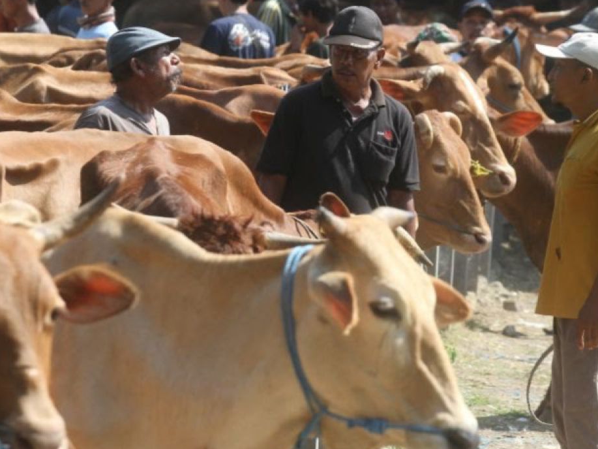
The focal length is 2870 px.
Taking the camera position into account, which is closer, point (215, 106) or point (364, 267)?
point (364, 267)

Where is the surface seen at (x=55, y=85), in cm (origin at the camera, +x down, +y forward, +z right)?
(-89, 1846, -157)

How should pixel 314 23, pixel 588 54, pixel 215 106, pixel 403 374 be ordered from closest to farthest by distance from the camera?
pixel 403 374 → pixel 588 54 → pixel 215 106 → pixel 314 23

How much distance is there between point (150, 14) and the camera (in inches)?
1198

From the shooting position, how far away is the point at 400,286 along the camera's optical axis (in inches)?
325

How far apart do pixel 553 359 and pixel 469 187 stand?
3.16 meters

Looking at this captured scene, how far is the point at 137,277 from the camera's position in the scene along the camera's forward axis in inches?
360

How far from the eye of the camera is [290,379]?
8672 millimetres

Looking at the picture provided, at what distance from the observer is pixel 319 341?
852 centimetres

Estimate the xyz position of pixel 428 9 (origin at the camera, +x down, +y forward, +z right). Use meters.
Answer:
(-2.76, 36.95, 1.67)

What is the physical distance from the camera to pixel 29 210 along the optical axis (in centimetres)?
873

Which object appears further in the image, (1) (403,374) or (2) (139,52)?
(2) (139,52)

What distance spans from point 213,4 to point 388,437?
23.1m

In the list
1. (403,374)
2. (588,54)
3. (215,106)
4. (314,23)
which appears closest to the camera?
(403,374)

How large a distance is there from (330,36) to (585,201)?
5.71 ft

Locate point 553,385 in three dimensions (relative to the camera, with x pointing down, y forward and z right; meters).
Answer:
(0.71, 12.66, 1.12)

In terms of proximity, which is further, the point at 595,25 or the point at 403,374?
the point at 595,25

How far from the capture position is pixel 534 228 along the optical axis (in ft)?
63.8

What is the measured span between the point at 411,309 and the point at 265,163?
5.07 m

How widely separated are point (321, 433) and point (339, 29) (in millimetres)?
4653

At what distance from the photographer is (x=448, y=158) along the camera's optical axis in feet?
52.0

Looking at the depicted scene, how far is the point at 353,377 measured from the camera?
27.6 ft

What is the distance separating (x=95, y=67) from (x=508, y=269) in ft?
27.2
